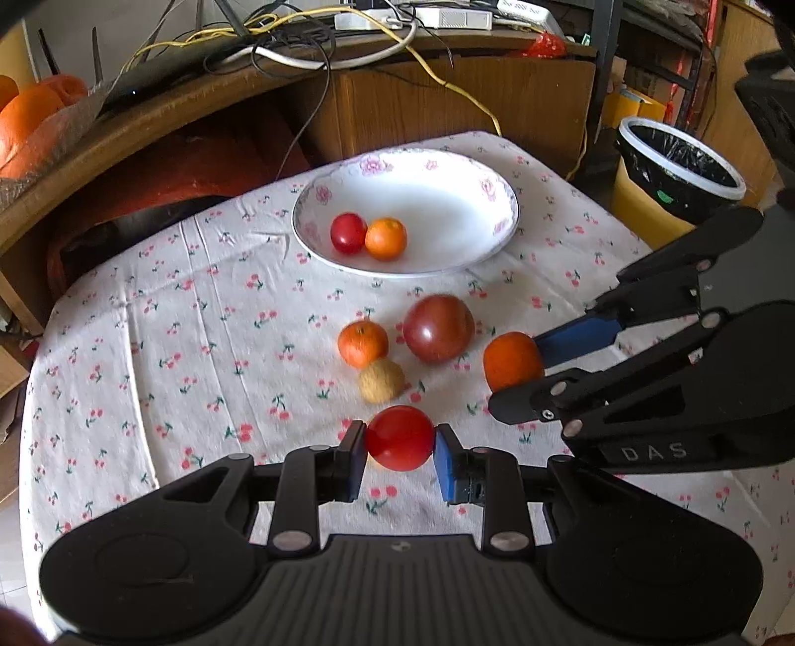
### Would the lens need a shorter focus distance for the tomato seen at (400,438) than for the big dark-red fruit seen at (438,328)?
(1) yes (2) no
(1)

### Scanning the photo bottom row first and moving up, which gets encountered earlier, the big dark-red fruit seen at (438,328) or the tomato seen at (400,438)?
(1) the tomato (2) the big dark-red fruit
(1)

